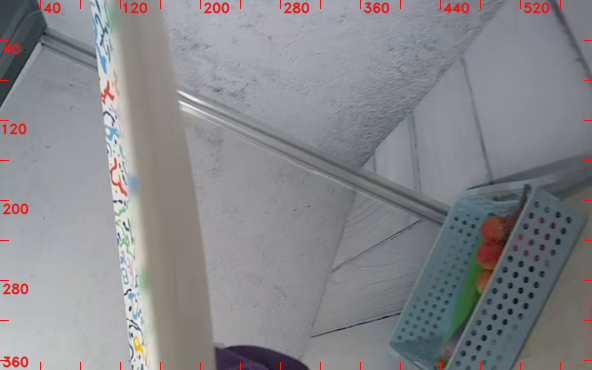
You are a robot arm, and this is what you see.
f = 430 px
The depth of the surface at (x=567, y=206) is 63 centimeters.
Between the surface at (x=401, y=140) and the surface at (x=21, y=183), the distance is 64 centimeters.
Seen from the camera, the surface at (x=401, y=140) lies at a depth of 75 centimeters.
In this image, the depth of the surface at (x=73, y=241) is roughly 66 centimeters.
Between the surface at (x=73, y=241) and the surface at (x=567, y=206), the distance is 71 centimeters.
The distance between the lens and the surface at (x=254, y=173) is 80 centimeters.
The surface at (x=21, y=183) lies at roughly 67 centimeters from the camera.
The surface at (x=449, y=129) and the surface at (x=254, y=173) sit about 31 centimeters from each other.
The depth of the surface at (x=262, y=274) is 75 centimeters.
